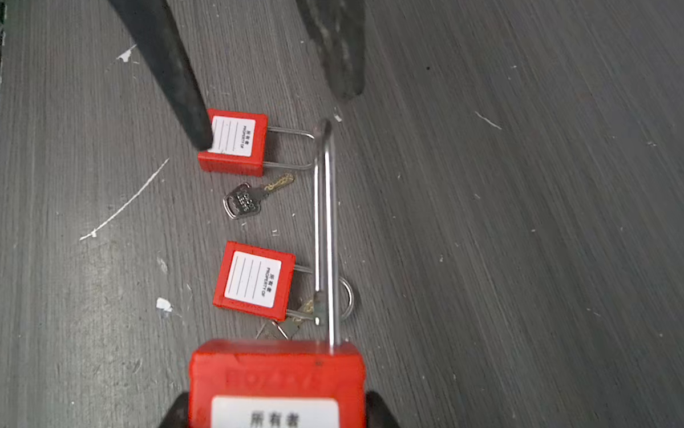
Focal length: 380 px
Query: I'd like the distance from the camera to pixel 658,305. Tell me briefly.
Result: The camera sees pixel 658,305 at a depth of 0.298 m.
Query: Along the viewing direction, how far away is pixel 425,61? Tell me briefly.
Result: The distance from the camera to pixel 425,61 is 0.326 m.
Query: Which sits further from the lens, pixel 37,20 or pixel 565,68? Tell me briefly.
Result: Between pixel 565,68 and pixel 37,20, the more distant from the lens is pixel 565,68.
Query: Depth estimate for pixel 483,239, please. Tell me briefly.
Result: The depth of pixel 483,239 is 0.289 m.
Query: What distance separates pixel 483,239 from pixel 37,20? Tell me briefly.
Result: The straight-line distance between pixel 483,239 and pixel 37,20 is 0.389 m.
